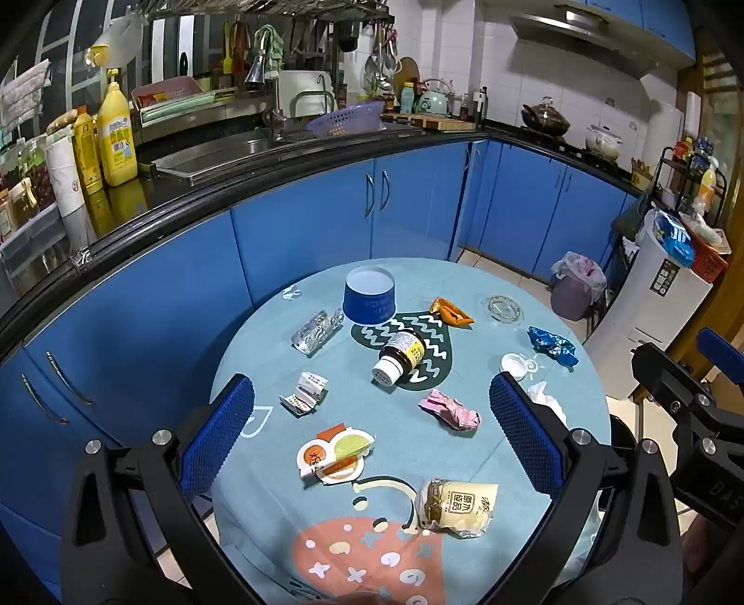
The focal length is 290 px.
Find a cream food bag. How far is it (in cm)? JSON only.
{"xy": [458, 510], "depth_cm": 18.8}
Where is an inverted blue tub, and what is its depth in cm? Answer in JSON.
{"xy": [370, 294], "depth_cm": 38.6}
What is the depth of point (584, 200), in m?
1.136
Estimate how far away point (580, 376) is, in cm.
33.6
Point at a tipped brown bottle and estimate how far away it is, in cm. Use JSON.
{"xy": [401, 356], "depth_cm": 32.2}
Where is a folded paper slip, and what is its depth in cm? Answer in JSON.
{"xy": [305, 392], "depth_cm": 30.2}
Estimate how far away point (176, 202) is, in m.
0.309
